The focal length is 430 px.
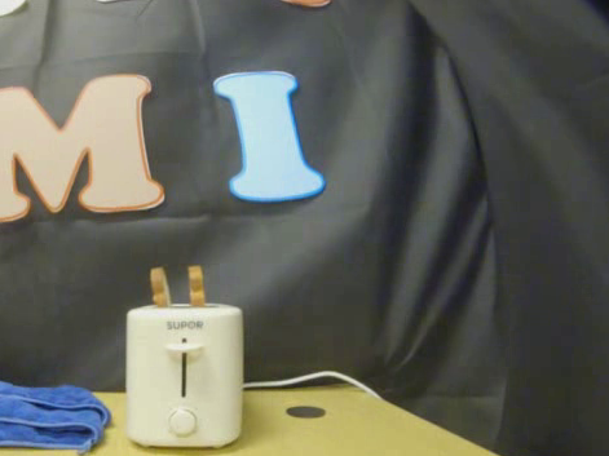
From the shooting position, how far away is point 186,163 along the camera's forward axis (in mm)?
784

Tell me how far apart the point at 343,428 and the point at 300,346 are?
242 mm

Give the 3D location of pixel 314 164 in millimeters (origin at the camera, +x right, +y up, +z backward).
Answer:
(27, 135, -805)

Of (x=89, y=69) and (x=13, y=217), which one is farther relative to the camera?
(x=89, y=69)

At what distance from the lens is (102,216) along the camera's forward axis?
2.343ft

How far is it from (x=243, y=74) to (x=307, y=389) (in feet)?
2.393

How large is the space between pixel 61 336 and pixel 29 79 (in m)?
0.664

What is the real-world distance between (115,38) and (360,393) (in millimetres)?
999

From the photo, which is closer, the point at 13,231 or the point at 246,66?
the point at 13,231

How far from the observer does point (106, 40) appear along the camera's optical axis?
84.1cm

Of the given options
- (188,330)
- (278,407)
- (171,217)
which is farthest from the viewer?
(171,217)

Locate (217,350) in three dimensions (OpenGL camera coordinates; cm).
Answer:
(-8.6, -14.4, -41.0)

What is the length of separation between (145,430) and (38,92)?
0.824m

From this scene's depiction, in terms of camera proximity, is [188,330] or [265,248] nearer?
[188,330]

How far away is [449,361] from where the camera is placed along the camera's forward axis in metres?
0.747

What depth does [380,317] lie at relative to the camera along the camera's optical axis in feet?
2.428

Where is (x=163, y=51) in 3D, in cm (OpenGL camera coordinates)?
(-26.8, 47.6, -86.2)

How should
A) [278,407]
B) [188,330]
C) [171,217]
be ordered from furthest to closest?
[171,217] → [278,407] → [188,330]

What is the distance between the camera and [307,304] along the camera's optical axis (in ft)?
2.388

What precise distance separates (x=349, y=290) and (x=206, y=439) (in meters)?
0.417

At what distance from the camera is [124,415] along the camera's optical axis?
487 mm

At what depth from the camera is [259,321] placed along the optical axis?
71.1cm

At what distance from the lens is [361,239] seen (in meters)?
0.754
